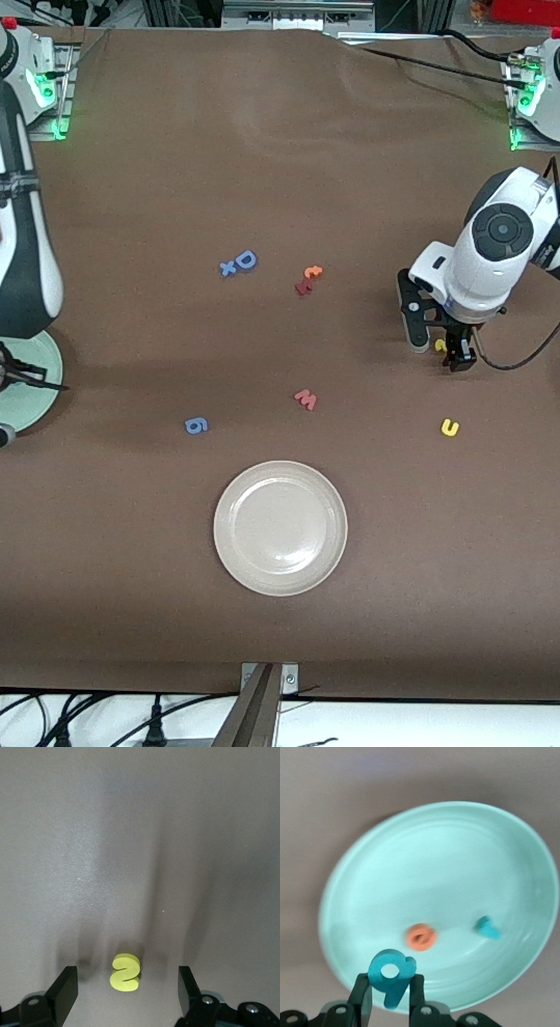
the round pale mint-green plate seen at (393, 863) distance to camera: 21.4 centimetres.
distance the round pale mint-green plate seen at (393, 863) to pixel (373, 990): 9.6 centimetres.
depth reading for pixel (558, 941): 28.7 centimetres.
pixel (288, 928) observed depth: 22.9 centimetres.
less depth (pixel (312, 970) vs pixel (373, 990)): Pixel (373, 990).
measured distance pixel (449, 783) to pixel (484, 950): 15.9 centimetres.
depth reading for pixel (484, 950): 26.7 centimetres.
pixel (449, 783) camera range: 20.7 centimetres.
